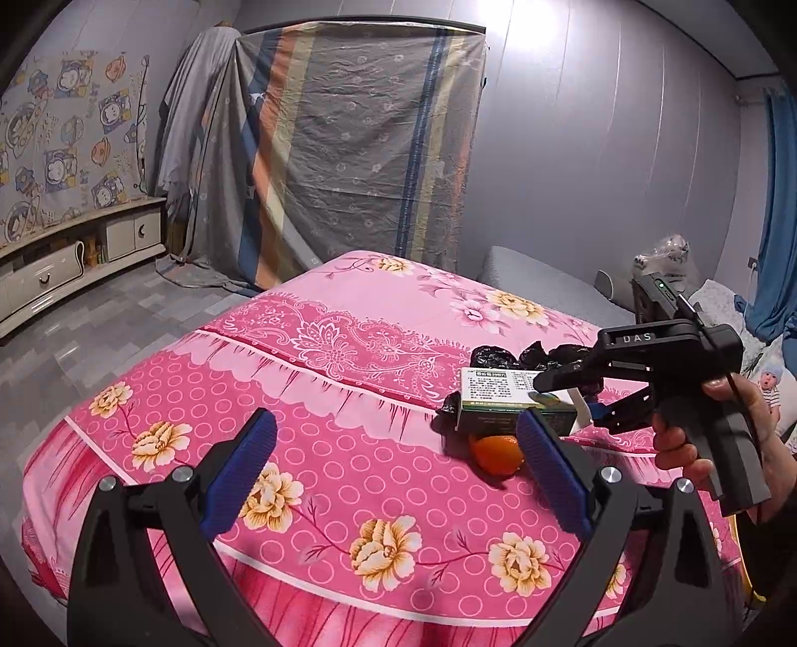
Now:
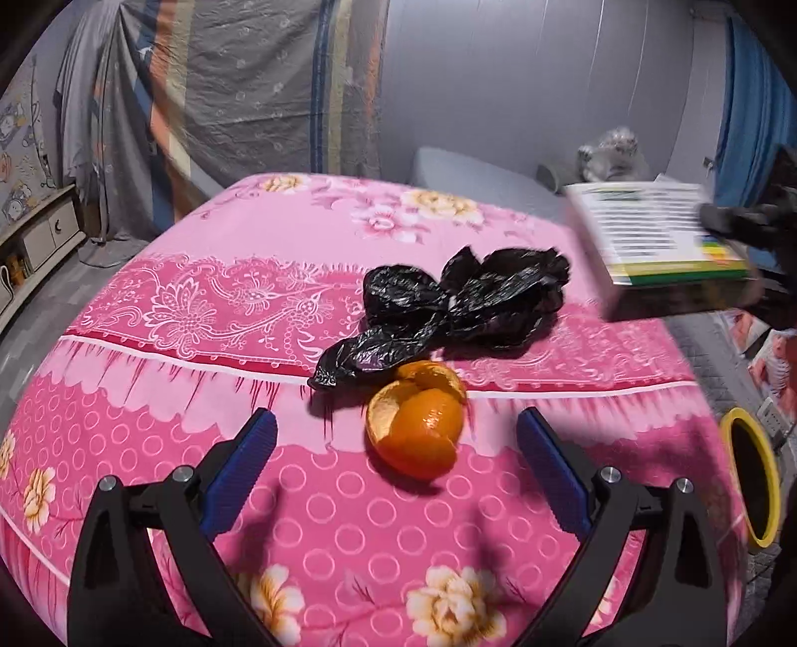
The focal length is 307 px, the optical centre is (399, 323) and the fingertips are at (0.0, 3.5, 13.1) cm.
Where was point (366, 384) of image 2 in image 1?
[473, 417]
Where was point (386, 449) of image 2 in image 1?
[481, 457]
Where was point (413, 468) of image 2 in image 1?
[497, 471]
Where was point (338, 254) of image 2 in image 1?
[444, 333]
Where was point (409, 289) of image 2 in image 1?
[502, 364]
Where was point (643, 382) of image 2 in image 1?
[657, 451]
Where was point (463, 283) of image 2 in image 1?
[534, 366]
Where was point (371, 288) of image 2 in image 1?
[478, 359]
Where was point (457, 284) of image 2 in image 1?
[530, 366]
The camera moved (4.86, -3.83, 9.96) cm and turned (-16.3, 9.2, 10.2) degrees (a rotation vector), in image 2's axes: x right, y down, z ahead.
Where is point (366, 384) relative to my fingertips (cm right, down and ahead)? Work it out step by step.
Match in image 1: (473, 417)
Lens distortion: small
With the camera's turn undone = (473, 417) rotated by (16.3, -9.2, -10.2) degrees = (427, 317)
Shift in y = 317 - 384 = -67 px
Pixels from centre = 317 - 323 = -6 px
Depth = (focal length · move down - pixels from centre · move ahead) / shift = (307 · (-3.83) - (-6) · 9.96) / (-67) = (-1175.81 - (-59.76)) / (-67) = -1116.05 / (-67) = 16.7 cm
Right of the camera = (x - centre x) · depth / focal length = (366 - 399) · 16.7 / 307 = -1.8 cm
Down from the camera = (y - centre y) · depth / focal length = (384 - 323) · 16.7 / 307 = 3.3 cm
From the fingertips = (right, down, depth) - fingertips = (-1.8, 3.3, 16.7) - (0.0, 3.5, 13.1) = (-1.8, -0.2, 3.6) cm
Is that point where the fingertips would close? no
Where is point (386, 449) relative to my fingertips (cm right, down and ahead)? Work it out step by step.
Match in image 1: (481, 457)
Lens distortion: small
With the camera's turn undone = (481, 457) rotated by (16.3, -9.2, -10.2) degrees = (439, 350)
Shift in y = 350 - 449 = -99 px
Pixels from centre = 350 - 323 = 27 px
Depth = (focal length · move down - pixels from centre · move ahead) / shift = (307 · (-3.83) - 27 · 9.96) / (-99) = (-1175.81 - 268.92) / (-99) = -1444.73 / (-99) = 14.6 cm
Right of the camera ≈ -0.6 cm
Down from the camera ≈ 6.4 cm
From the fingertips = (right, down, depth) - fingertips = (-0.6, 6.4, 14.6) - (0.0, 3.5, 13.1) = (-0.6, 2.9, 1.5) cm
Is that point where the fingertips would close? no
